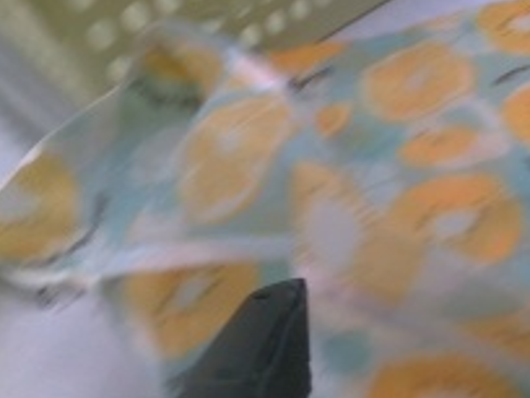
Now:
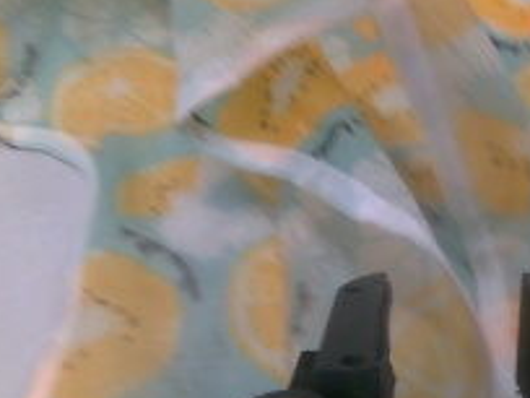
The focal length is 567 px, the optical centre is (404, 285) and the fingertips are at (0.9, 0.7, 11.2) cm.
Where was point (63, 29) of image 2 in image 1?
[131, 178]
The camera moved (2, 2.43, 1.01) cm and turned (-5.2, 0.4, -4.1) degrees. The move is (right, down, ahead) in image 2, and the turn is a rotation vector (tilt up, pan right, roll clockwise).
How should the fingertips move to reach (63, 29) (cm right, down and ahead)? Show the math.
Same point in image 1: (131, 178)
Lens distortion: small
With the camera's turn undone = (131, 178) rotated by (5.2, -0.4, 4.1) degrees = (130, 103)
Parallax in y = 103 - 29 = 74 px
Pixels from centre = 103 - 285 = -182 px
Depth = (focal length · move down - pixels from centre · move ahead) / parallax = (567 · 2.43 - (-182) · 1.01) / 74 = (1377.81 - (-183.82)) / 74 = 1561.63 / 74 = 21.1 cm
Right of the camera = (x - centre x) · depth / focal length = (63 - 404) · 21.1 / 567 = -12.7 cm
Down from the camera = (y - centre y) · depth / focal length = (29 - 285) · 21.1 / 567 = -9.5 cm
From the fingertips = (right, down, depth) - fingertips = (-12.7, -9.5, 21.1) - (0.9, 0.7, 11.2) = (-13.6, -10.2, 9.9) cm
Between the fingers? no
